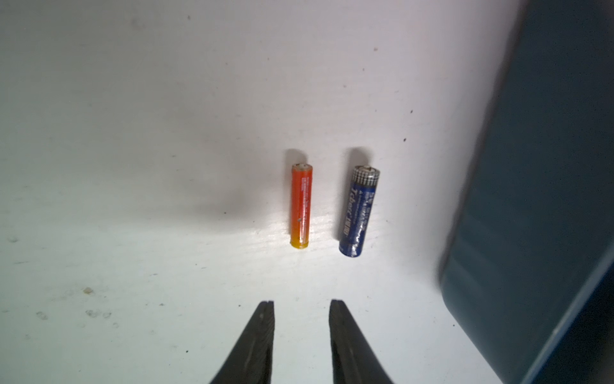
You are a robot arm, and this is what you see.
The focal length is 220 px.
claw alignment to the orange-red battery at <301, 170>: Left 0.001 m, up 0.050 m.
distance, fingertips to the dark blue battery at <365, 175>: 0.065 m.
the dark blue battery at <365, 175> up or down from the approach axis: Up.
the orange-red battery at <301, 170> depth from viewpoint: 0.102 m.
